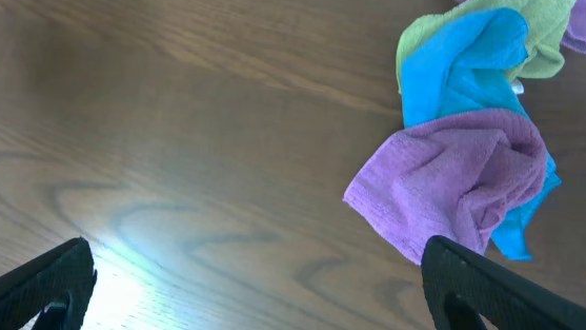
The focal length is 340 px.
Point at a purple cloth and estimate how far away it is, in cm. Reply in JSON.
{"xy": [456, 170], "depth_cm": 34.9}
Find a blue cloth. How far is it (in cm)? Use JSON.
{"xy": [456, 82], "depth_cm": 38.4}
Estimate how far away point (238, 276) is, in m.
0.394
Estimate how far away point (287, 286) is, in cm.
38.7
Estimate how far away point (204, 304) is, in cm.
38.9
